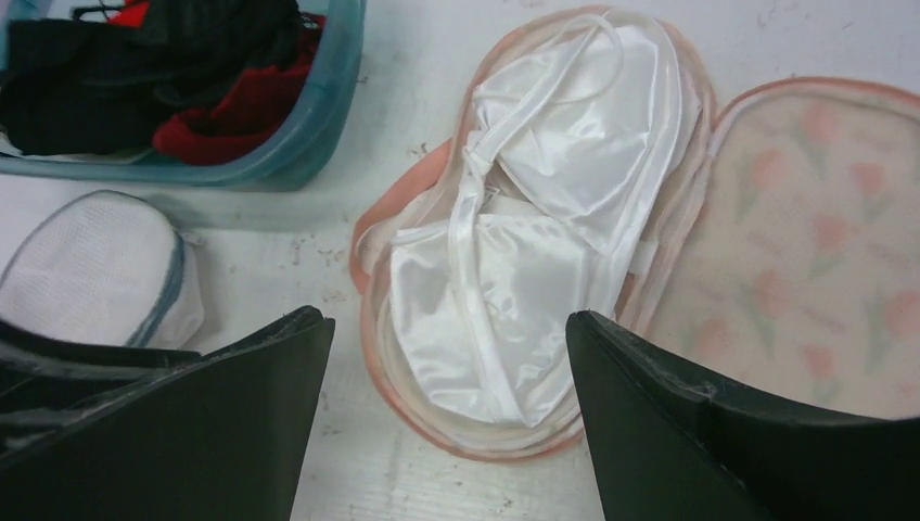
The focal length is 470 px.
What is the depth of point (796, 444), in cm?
5.0
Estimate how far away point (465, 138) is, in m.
0.353
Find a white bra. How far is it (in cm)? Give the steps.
Location: (586, 111)
Edges: (459, 165), (633, 261)
Span in pixels = √((633 - 459)² + (261 - 165)²) = 199 px
Physical span ≈ 13.1 cm
Distance = focal length × physical span / span in pixels = 470 × 13.1 / 199 = 30.9 cm
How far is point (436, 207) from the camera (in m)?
0.360
